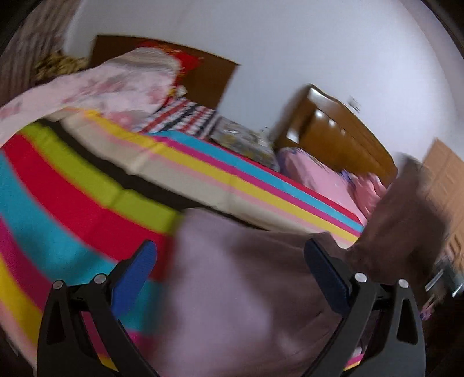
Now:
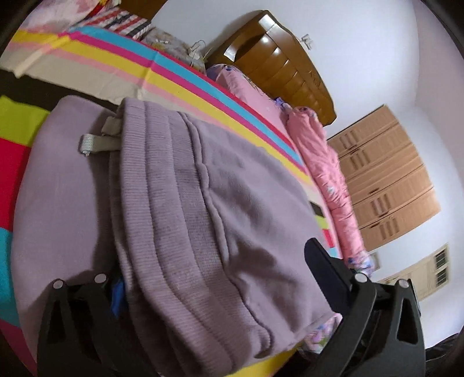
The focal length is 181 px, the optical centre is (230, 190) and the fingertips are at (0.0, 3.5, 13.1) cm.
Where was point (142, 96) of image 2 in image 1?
[236, 202]
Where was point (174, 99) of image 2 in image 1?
[261, 204]
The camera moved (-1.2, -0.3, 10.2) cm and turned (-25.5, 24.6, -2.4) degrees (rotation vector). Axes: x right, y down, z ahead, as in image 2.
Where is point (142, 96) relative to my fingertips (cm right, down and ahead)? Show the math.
In image 1: (236, 202)
Lens distortion: too large to triangulate
Depth by eye ≈ 19.6 cm
Right of the camera ≈ -11.8 cm
Down from the camera ≈ -12.6 cm
From the fingertips = (right, down, depth) - fingertips = (-11.8, -12.6, 19.6) - (0.0, 3.5, 13.1) = (-11.8, -16.1, 6.5) cm
Would closing now pinch that exact spot? no
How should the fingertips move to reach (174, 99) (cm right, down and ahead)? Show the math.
In image 1: (261, 204)
Lens distortion: too large to triangulate
Depth by eye ≈ 24.6 cm
Right of the camera ≈ -8.7 cm
Down from the camera ≈ -14.2 cm
From the fingertips = (right, down, depth) - fingertips = (-8.7, -14.2, 24.6) - (0.0, 3.5, 13.1) = (-8.7, -17.7, 11.5) cm
Would closing now pinch that exact spot? no
